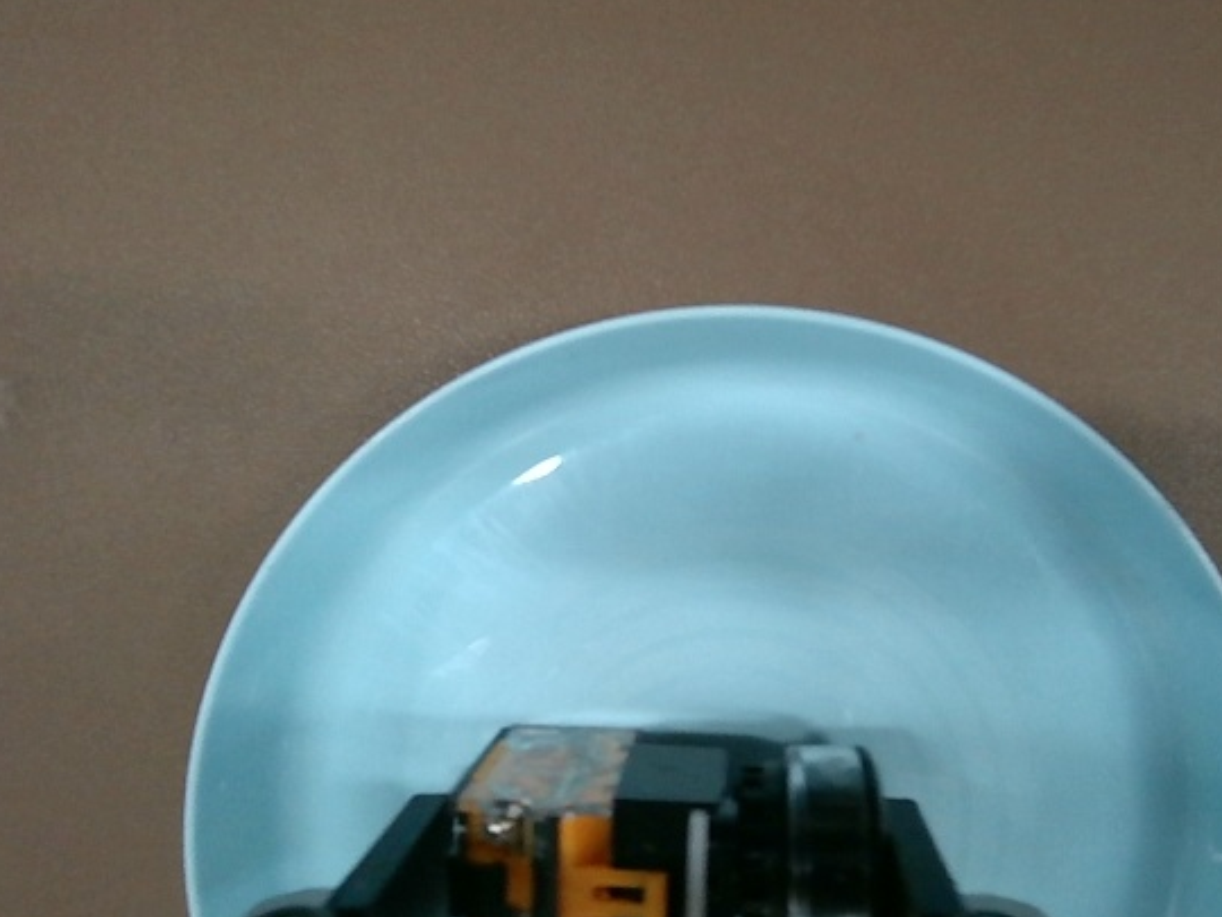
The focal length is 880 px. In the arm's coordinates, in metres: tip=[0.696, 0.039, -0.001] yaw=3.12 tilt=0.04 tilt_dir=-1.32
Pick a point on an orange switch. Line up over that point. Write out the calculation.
Orange switch: pixel (652, 861)
Where the gripper would land: (662, 860)
Error right in the image ~ 0.002 m
Error up in the image ~ 0.016 m
Image right, in the arm's axes = (cos(yaw), sin(yaw)) = (cos(3.12), sin(3.12)) = (-1.000, 0.022)
Image up, in the arm's axes = (-sin(yaw), cos(yaw)) = (-0.022, -1.000)
Move = error right * image right + error up * image up = 0.002 * (-1.000, 0.022) + 0.016 * (-0.022, -1.000) = (-0.002, -0.016) m
New position = tip + move = (0.696, 0.039) + (-0.002, -0.016) = (0.694, 0.023) m
Distance to move = sqrt((-0.002)**2 + (-0.016)**2) = 0.016 m
Lined up already (within 0.02 m)? 0.016 < 0.02, so yes
